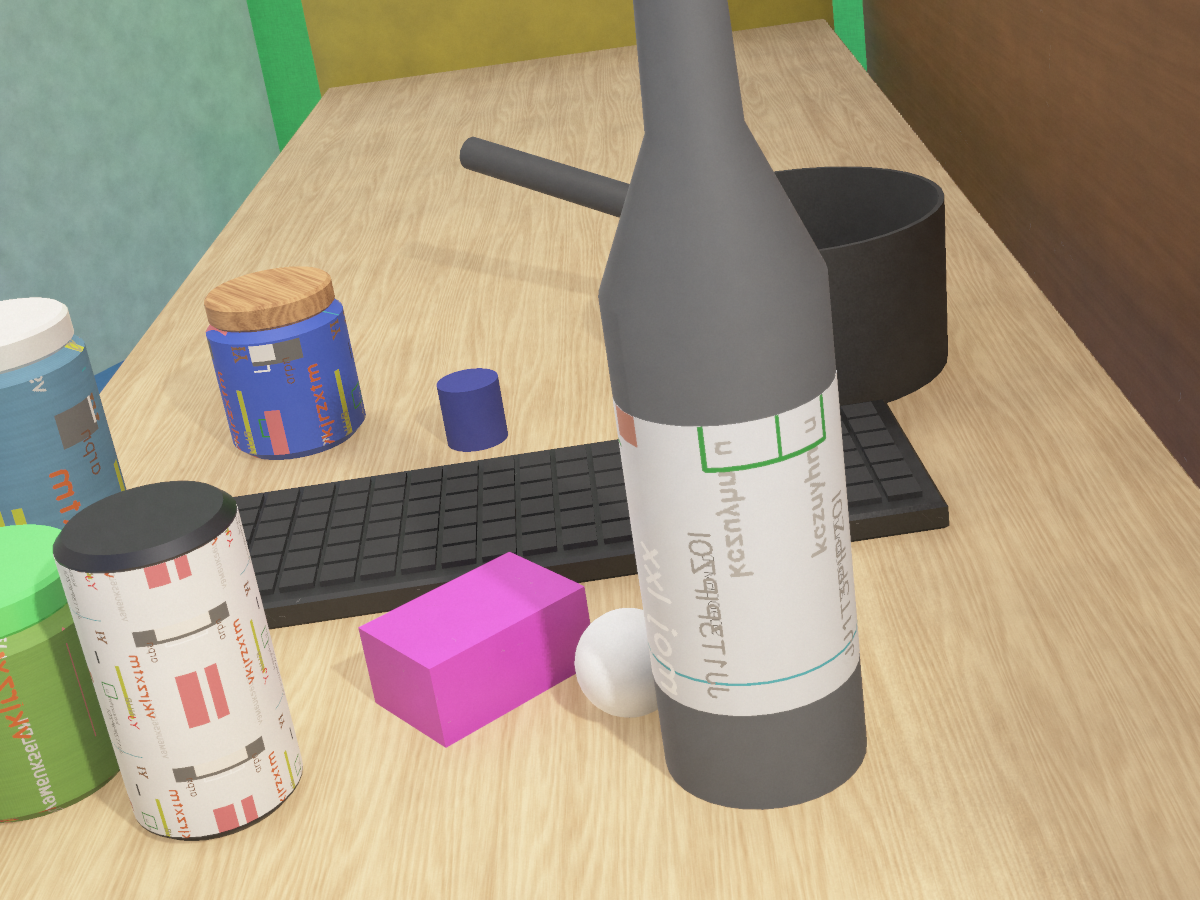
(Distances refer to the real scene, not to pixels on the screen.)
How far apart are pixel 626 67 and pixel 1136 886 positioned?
1.47m

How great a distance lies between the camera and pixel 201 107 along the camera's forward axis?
4.20 metres

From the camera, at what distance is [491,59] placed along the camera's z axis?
1.98 metres

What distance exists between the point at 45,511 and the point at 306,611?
13.1cm

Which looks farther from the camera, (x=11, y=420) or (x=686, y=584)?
(x=11, y=420)

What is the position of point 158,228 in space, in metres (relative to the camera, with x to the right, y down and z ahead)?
(-1.133, -0.569, 4.123)

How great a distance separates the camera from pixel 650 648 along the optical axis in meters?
0.58

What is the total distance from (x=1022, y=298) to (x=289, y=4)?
3.57 m

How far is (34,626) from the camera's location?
1.986 feet

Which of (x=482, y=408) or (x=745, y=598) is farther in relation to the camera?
(x=482, y=408)

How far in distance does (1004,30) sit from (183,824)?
920 mm

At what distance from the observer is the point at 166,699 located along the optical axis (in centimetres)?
57.1

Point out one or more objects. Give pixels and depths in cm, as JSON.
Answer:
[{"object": "jar", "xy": [284, 362], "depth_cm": 89.6}, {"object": "can", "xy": [181, 657], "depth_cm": 56.6}]

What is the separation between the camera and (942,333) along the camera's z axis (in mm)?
906

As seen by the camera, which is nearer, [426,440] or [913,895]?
[913,895]

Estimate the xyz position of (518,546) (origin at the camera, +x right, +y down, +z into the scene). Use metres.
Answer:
(-0.038, 0.045, 0.754)

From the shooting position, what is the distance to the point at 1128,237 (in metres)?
0.98

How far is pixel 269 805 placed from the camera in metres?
0.60
